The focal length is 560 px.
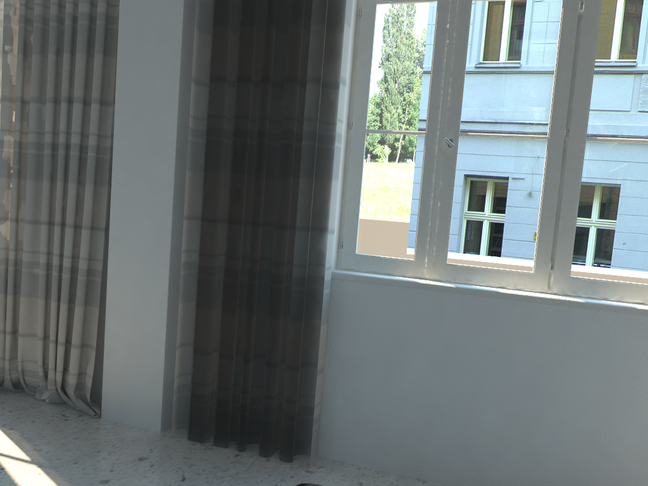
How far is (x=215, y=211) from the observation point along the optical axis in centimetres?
272

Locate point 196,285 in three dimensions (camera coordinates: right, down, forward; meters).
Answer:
(-0.66, 0.18, 2.90)

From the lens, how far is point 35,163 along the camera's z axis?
3103 mm

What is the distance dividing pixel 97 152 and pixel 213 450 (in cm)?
166

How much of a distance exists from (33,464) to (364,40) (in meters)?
2.45

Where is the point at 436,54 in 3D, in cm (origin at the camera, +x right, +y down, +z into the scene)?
(52, -90, 258)

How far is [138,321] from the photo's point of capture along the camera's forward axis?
9.54 feet

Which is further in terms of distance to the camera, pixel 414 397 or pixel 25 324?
pixel 25 324

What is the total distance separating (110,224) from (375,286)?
1421mm

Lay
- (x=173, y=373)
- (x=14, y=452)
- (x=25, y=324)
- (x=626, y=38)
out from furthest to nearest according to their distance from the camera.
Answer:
1. (x=25, y=324)
2. (x=173, y=373)
3. (x=14, y=452)
4. (x=626, y=38)

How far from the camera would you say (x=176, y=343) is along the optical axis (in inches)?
117

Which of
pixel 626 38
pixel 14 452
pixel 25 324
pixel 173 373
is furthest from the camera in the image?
pixel 25 324

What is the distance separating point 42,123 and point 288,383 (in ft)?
6.49

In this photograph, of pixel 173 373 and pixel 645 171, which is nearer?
pixel 645 171

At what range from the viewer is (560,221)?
8.05 ft

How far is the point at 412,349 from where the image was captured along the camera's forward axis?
2590 mm

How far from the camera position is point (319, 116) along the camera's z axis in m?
2.61

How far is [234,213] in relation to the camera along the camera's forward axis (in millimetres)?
2683

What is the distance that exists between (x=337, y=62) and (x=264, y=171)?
2.00 ft

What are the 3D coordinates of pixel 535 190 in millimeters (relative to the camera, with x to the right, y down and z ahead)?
(934, -262, 2483)

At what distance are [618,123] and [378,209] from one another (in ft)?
3.58

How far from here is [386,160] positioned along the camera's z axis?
2682mm

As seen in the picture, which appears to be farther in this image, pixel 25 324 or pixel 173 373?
pixel 25 324
